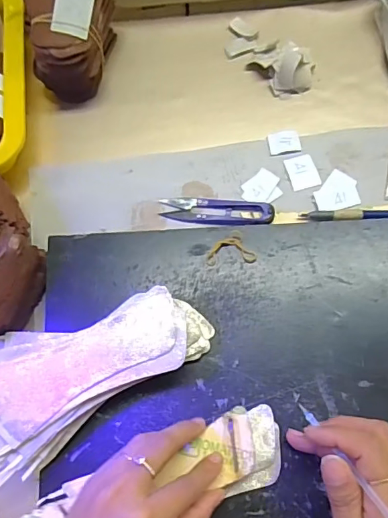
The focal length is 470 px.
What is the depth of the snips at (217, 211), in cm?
41.9
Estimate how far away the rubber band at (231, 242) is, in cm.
39.1
